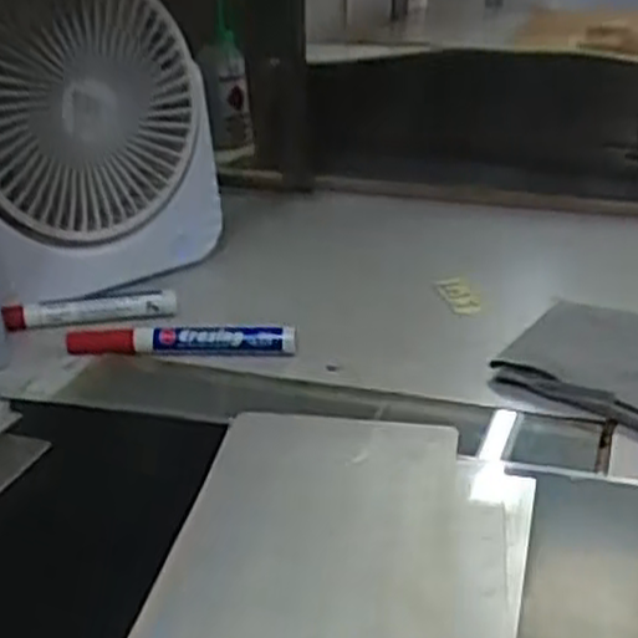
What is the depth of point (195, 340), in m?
0.565
